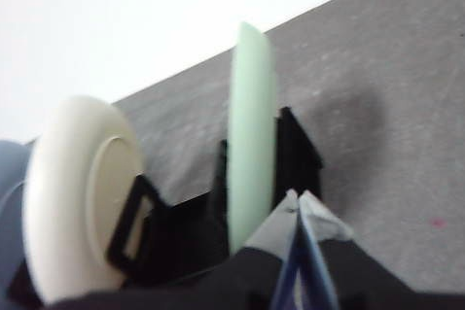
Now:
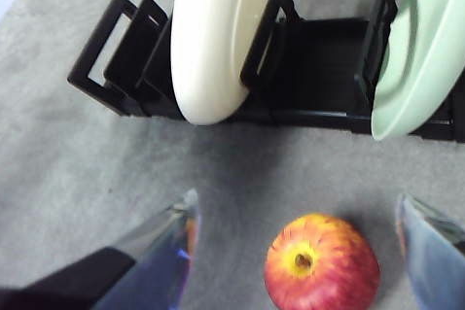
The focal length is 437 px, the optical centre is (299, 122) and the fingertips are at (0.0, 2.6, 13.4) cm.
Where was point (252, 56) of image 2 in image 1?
[118, 236]
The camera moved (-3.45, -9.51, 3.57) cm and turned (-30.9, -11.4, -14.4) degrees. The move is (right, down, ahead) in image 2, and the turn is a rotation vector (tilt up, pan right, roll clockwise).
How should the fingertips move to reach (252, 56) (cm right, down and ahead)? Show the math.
Same point in image 1: (118, 236)
Lens distortion: small
Without the rotation = (118, 236) rotated by (30.9, 11.4, 14.4) degrees = (218, -41)
Shift in y = -41 - 56 = -97 px
Pixels from centre = -41 - 122 = -163 px
Depth = (focal length * move down - pixels from centre * move ahead) / shift = (437 * (-9.51) - (-163) * 3.57) / (-97) = (-4155.87 - (-581.91)) / (-97) = -3573.96 / (-97) = 36.8 cm
Right of the camera = (x - centre x) * depth / focal length = (252 - 299) * 36.8 / 437 = -4.0 cm
Down from the camera = (y - centre y) * depth / focal length = (56 - 122) * 36.8 / 437 = -5.6 cm
From the fingertips = (right, down, depth) - fingertips = (-4.0, -5.6, 36.8) - (0.0, 2.6, 13.4) = (-4.0, -8.2, 23.4) cm
Between the fingers? no
